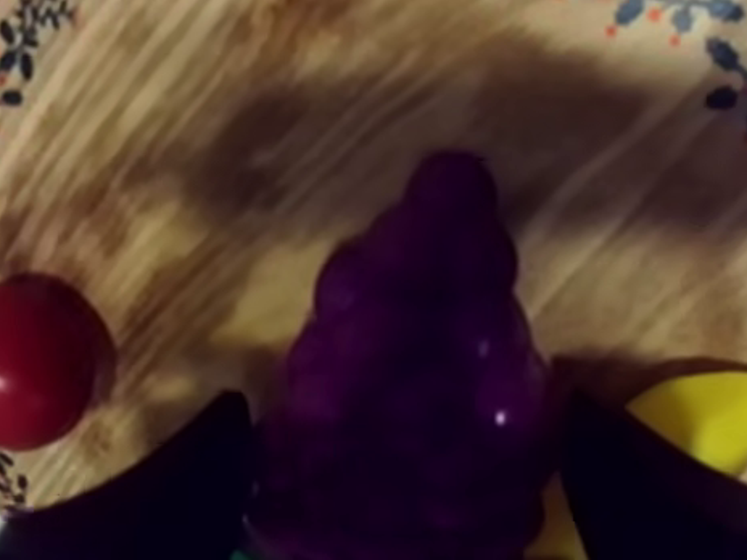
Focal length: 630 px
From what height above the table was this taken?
roughly 150 mm
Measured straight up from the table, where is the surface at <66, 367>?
roughly 28 mm
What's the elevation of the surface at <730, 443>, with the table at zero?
roughly 24 mm
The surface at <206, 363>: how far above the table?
roughly 0 mm
